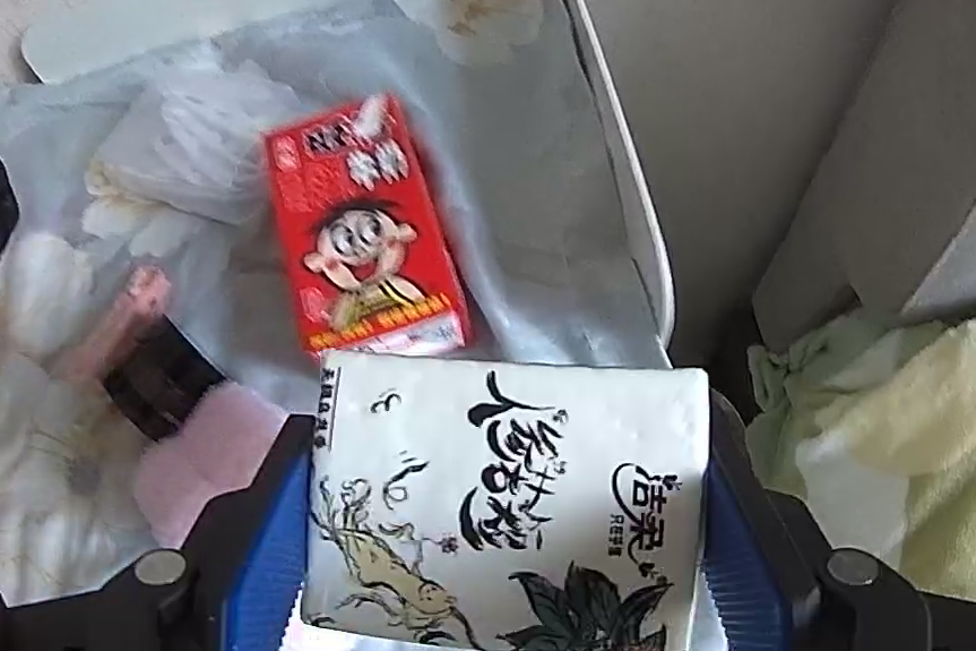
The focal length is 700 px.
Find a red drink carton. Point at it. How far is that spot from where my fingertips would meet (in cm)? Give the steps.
Where the fingertips would meet: pixel (507, 439), depth ≈ 12.9 cm
Red drink carton: pixel (372, 274), depth ≈ 20.7 cm
Forward = object depth - fingertip depth = 20.7 - 12.9 = 7.8 cm
Right of the fingertips ≈ -4.0 cm
Down from the fingertips ≈ -2.9 cm
Distance = sqrt(forward^2 + right^2 + down^2) = sqrt(7.8^2 + (-4.0)^2 + (-2.9)^2) = 9.2 cm
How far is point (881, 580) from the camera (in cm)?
6.8
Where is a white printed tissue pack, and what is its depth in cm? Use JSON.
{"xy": [516, 510], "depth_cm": 9.6}
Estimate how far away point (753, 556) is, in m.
0.078
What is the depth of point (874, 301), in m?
0.423
